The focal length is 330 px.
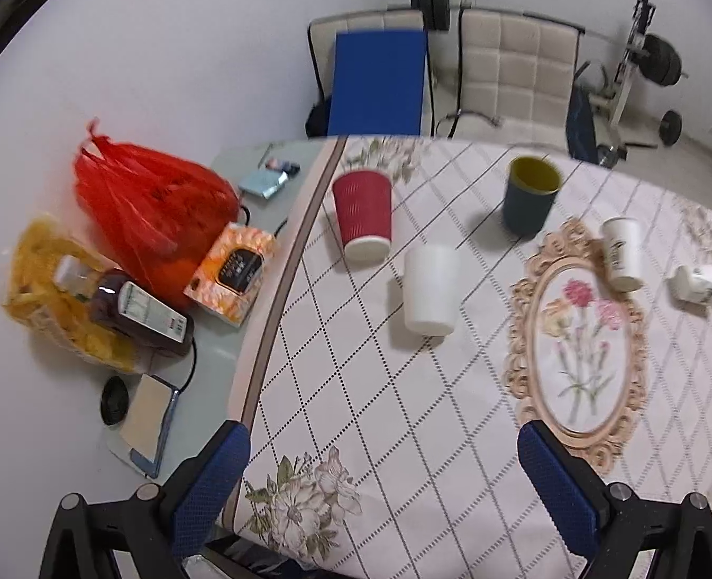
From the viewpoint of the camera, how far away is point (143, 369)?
44.6 centimetres

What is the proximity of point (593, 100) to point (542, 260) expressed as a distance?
2063 mm

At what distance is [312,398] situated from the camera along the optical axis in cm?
38.4

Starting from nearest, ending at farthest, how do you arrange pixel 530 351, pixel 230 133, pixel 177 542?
1. pixel 177 542
2. pixel 530 351
3. pixel 230 133

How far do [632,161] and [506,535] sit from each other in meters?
2.16

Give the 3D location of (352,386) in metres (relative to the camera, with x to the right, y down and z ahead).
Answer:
(-0.006, 0.117, 0.380)

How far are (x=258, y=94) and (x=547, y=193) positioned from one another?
0.82 meters

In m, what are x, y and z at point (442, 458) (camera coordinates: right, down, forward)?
(0.095, 0.188, 0.317)

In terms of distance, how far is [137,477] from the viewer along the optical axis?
37.9cm

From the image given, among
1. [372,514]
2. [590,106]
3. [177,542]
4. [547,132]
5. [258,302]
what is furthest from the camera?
[590,106]

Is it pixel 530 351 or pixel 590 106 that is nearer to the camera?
pixel 530 351

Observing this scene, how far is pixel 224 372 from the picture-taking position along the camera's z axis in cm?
42.7

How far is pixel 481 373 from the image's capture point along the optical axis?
35.2 cm

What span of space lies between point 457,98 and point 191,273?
1126 mm

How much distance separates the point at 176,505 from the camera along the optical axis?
63 mm

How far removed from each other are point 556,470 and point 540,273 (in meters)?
0.38

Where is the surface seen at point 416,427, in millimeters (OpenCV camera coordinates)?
(68, 157, 340)

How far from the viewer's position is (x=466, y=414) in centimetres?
33.4

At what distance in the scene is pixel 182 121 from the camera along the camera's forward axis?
0.57 meters

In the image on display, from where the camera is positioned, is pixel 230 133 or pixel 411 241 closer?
pixel 411 241

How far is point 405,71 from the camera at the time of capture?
857mm

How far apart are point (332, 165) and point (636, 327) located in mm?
567
